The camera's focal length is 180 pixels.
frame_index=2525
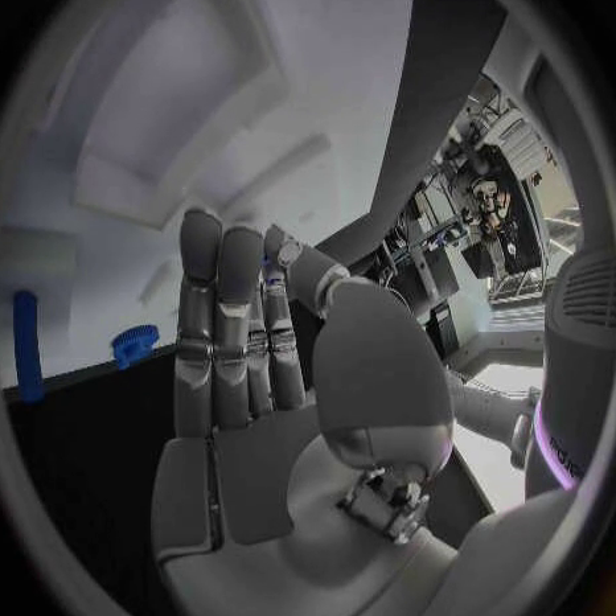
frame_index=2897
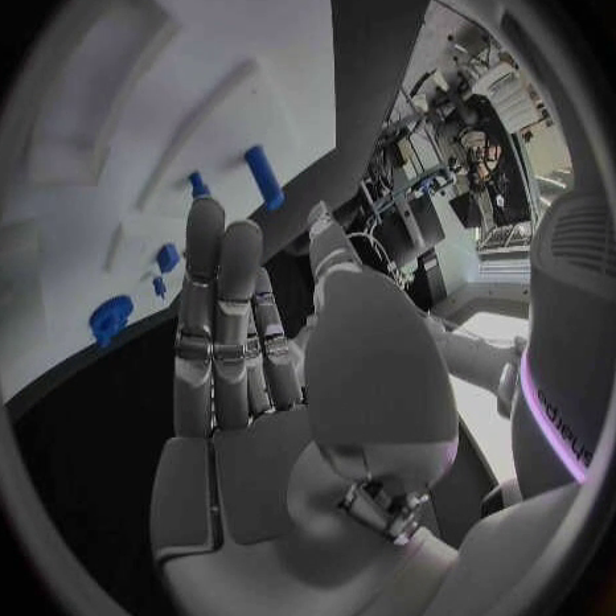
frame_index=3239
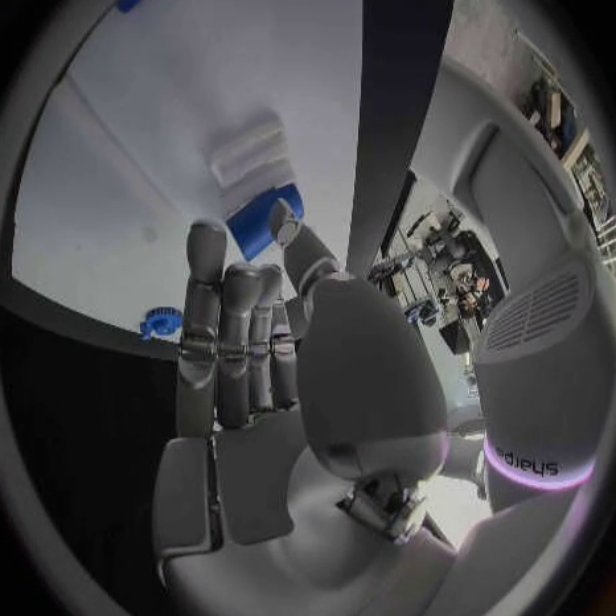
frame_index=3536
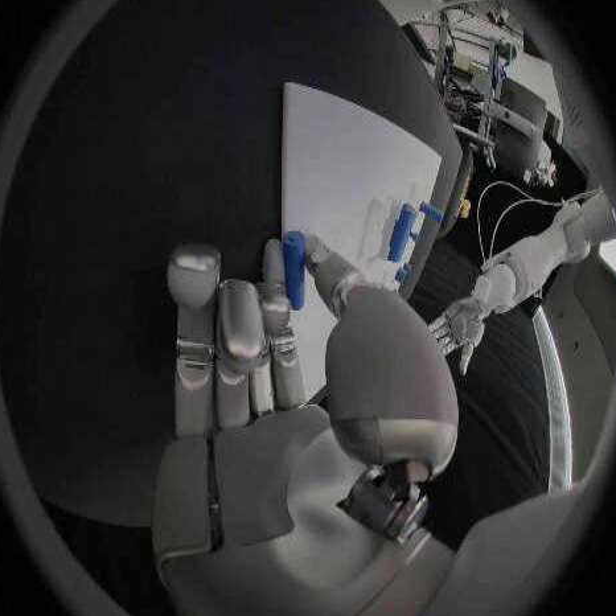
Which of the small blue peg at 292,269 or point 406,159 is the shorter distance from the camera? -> the small blue peg at 292,269
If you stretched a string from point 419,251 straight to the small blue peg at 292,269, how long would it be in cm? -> 51.7 centimeters
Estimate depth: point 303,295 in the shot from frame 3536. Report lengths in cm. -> 15.2 centimeters
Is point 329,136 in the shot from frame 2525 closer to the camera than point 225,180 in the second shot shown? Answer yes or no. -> yes
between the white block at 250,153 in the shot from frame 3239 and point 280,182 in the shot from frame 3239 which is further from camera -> point 280,182 in the shot from frame 3239
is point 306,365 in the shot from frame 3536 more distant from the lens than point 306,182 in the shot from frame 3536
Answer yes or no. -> yes
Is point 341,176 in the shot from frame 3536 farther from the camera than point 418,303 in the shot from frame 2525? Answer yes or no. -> no
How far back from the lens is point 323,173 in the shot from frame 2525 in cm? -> 11.5 centimeters
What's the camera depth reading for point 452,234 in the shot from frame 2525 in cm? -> 108.1 centimeters
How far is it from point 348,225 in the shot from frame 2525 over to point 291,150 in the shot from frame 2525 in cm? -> 18.3 centimeters
